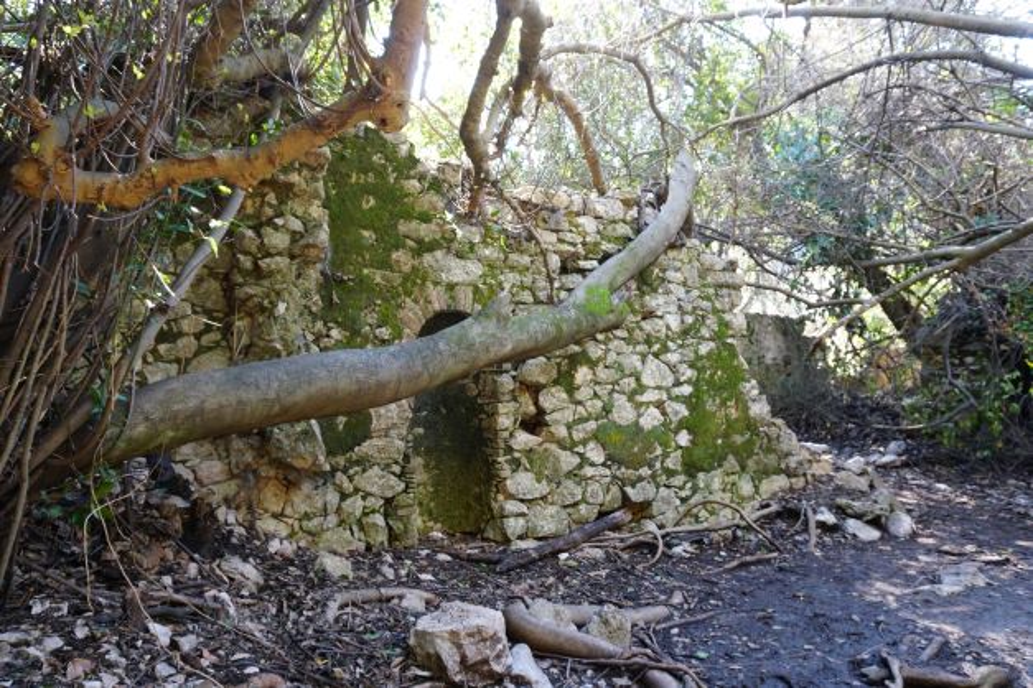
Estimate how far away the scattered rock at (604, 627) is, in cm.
381.4
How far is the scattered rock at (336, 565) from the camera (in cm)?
416.4
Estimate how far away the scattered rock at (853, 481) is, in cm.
702.7
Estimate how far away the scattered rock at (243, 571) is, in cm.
378.7
